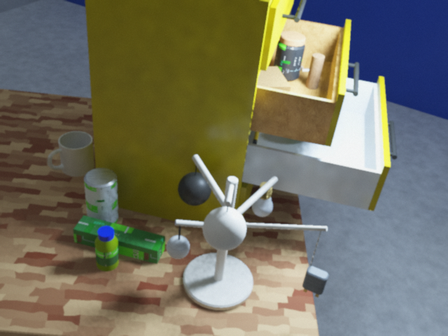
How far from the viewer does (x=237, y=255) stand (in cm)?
104.8

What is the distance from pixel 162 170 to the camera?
103.9cm

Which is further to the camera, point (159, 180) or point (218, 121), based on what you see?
point (159, 180)

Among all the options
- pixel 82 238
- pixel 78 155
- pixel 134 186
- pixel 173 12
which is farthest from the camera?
pixel 78 155

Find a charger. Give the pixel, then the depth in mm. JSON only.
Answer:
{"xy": [315, 281], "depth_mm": 848}

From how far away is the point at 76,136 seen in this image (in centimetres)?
122.4

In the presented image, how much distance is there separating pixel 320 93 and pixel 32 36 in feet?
11.778

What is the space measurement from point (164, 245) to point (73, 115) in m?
0.592

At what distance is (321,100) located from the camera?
0.886 metres

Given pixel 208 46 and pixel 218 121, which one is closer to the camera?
pixel 208 46

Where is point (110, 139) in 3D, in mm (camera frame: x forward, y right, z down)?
(1025, -236, -59)

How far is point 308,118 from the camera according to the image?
35.95 inches

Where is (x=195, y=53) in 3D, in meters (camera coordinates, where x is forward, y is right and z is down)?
(0.871, -0.050, -0.202)

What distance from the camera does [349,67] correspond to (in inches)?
149.78

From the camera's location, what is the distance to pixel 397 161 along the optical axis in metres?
3.128

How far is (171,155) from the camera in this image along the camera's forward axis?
1.012m

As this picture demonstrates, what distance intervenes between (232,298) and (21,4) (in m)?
4.477

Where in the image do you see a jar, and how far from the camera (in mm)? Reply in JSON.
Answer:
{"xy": [290, 54], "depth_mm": 1092}

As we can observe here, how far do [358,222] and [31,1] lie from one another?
12.367 feet
